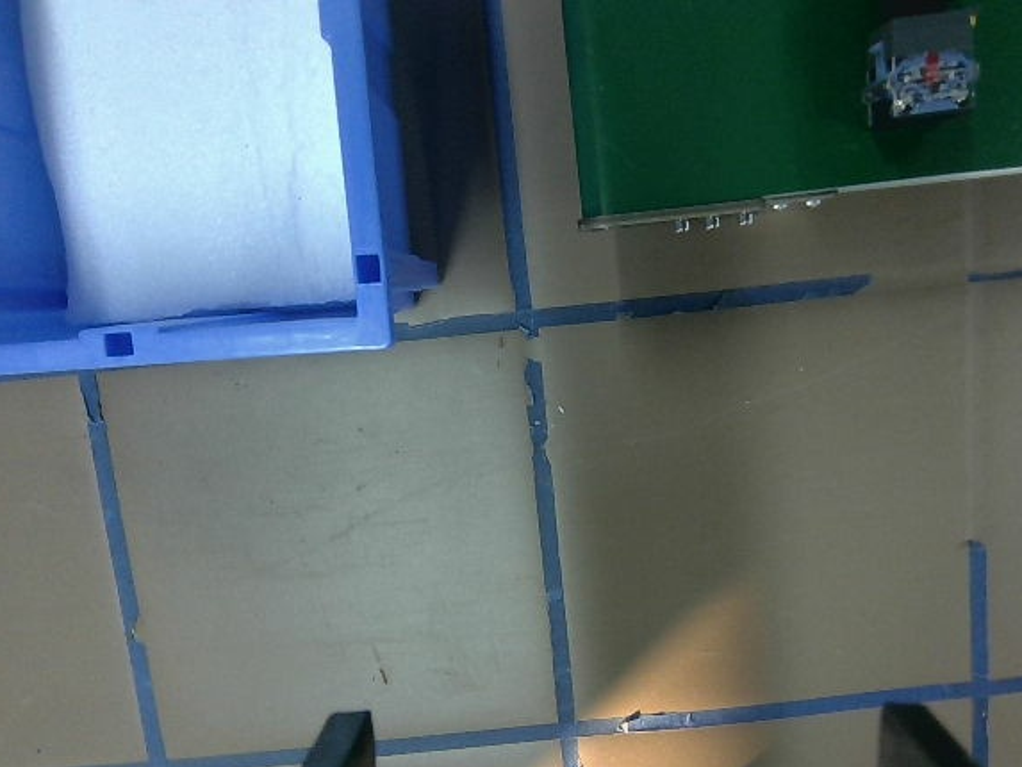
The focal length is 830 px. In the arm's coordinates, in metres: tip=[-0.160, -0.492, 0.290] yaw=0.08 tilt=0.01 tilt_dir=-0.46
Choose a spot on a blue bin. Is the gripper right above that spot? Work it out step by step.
Blue bin: pixel (22, 186)
Where the gripper would land: (575, 469)
Gap right in the image ≈ -0.259 m
Gap up in the image ≈ 0.150 m
Image right, in the arm's axes = (cos(yaw), sin(yaw)) = (cos(0.08), sin(0.08)) = (0.997, 0.080)
Image up, in the arm's axes = (-sin(yaw), cos(yaw)) = (-0.080, 0.997)
Move = gap right * image right + gap up * image up = -0.259 * (0.997, 0.080) + 0.150 * (-0.080, 0.997) = (-0.270, 0.129) m
Target = tip + move = (-0.160, -0.492) + (-0.270, 0.129) = (-0.430, -0.363) m
Length of the move = sqrt((-0.270)^2 + 0.129^2) = 0.299 m
Lined up (within 0.02 m)? 0.299 >= 0.02, so no
